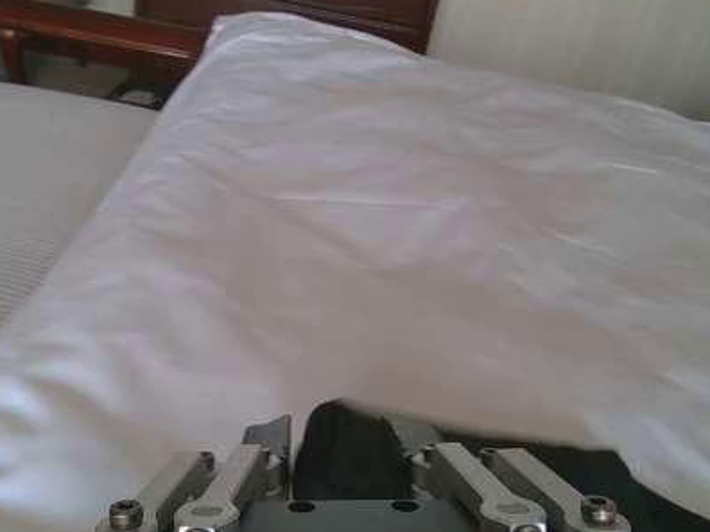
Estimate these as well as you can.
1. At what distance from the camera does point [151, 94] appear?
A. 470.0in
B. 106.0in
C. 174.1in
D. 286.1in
B. 106.0in
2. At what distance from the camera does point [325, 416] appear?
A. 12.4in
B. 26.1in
A. 12.4in
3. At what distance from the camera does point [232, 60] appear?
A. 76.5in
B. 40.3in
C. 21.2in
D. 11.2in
B. 40.3in
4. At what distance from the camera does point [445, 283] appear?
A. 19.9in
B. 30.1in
A. 19.9in
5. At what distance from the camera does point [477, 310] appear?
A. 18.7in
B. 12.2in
A. 18.7in
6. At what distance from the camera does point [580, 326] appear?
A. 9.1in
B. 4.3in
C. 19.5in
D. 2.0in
C. 19.5in
